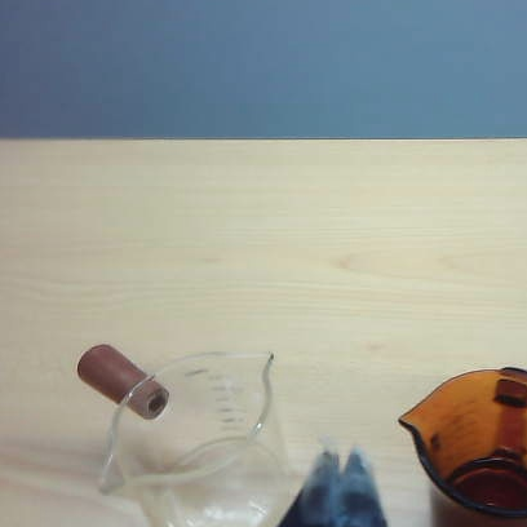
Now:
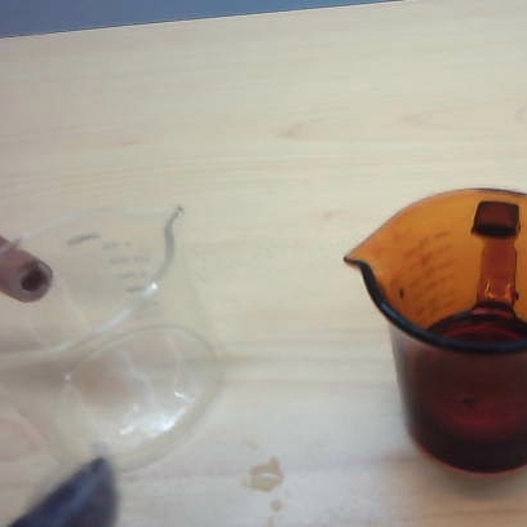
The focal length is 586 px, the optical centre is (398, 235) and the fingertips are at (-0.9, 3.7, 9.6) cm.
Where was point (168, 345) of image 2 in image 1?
[248, 461]
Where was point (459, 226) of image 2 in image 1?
[483, 395]
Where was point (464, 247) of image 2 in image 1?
[486, 411]
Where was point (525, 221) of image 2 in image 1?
out of view
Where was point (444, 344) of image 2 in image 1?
[470, 506]
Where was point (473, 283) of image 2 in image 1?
[492, 437]
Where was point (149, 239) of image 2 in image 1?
[246, 377]
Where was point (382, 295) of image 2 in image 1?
[424, 449]
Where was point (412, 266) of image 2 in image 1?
[447, 425]
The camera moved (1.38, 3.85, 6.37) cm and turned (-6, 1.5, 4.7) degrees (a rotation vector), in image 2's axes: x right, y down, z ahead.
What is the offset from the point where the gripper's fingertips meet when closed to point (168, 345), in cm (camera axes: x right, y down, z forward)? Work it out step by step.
In image 1: (248, 461)
Lens distortion: small
With the camera's turn undone = (248, 461) rotated by (6, -1.5, -4.7) degrees = (253, 406)
Disparity in x = 253 - 168 = 85 px
Pixels from centre = 253 - 398 = -145 px
Depth = (focal length * move right - pixels from centre * move ahead) / disparity = (586 * 1.38 - (-145) * 6.37) / 85 = (808.68 - (-923.65)) / 85 = 1732.33 / 85 = 20.4 cm
Right of the camera = (x - centre x) * depth / focal length = (168 - 398) * 20.4 / 586 = -8.0 cm
Down from the camera = (y - centre y) * depth / focal length = (345 - 235) * 20.4 / 586 = 3.8 cm
Offset = (right, down, depth) - fingertips = (-8.0, 3.8, 20.4) - (-0.9, 3.7, 9.6) = (-7.1, 0.1, 10.8) cm
Would closing now pinch that exact spot? no
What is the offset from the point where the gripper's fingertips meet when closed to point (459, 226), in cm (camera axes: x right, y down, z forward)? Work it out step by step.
In image 1: (483, 395)
Lens distortion: small
With the camera's turn undone = (483, 395) rotated by (6, -1.5, -4.7) degrees = (476, 324)
Disparity in y = 324 - 226 = 98 px
Pixels from centre = 324 - 235 = 89 px
Depth = (focal length * move down - pixels from centre * move ahead) / disparity = (586 * 3.85 - 89 * 6.37) / 98 = (2256.1 - 566.93) / 98 = 1689.17 / 98 = 17.2 cm
Right of the camera = (x - centre x) * depth / focal length = (459 - 398) * 17.2 / 586 = 1.8 cm
Down from the camera = (y - centre y) * depth / focal length = (226 - 235) * 17.2 / 586 = -0.3 cm
Offset = (right, down, depth) - fingertips = (1.8, -0.3, 17.2) - (-0.9, 3.7, 9.6) = (2.7, -4.0, 7.6) cm
Would closing now pinch that exact spot? no
